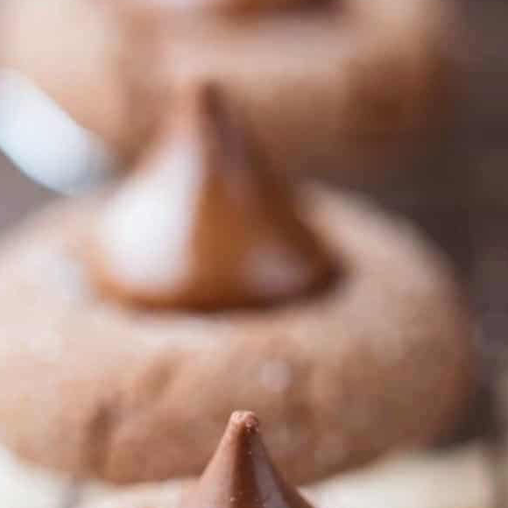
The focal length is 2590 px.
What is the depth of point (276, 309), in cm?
25.1
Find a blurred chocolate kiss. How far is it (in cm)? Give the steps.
Position in the image: (205, 222)
Edge pixels: (106, 197), (332, 259)
Apparent span = sqrt((332 - 106)**2 + (259 - 197)**2) = 234 px
Actual span ~ 2.2 cm
Depth = focal length * actual span / apparent span = 2590 * 2.2 / 234 = 24.4 cm
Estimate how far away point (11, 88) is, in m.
0.32
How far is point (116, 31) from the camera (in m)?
0.30
